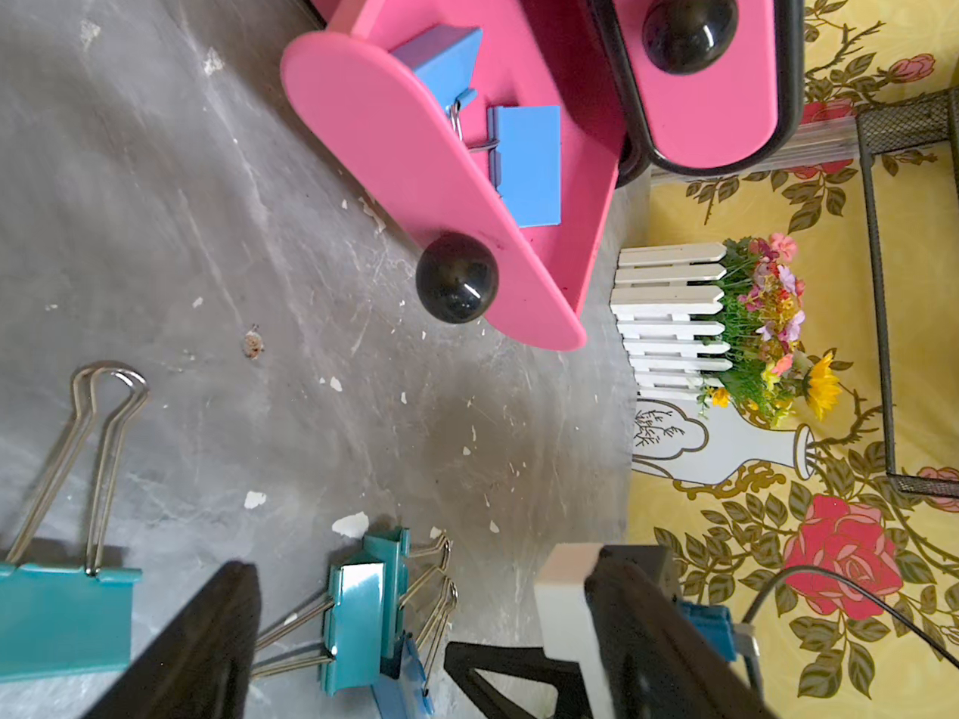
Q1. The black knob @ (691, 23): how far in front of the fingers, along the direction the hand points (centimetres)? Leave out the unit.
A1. 13.4

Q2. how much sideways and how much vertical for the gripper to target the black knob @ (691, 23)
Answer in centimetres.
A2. right by 9.4; up by 9.0

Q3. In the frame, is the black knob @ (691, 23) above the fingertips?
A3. yes

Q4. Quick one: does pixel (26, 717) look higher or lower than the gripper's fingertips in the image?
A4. lower

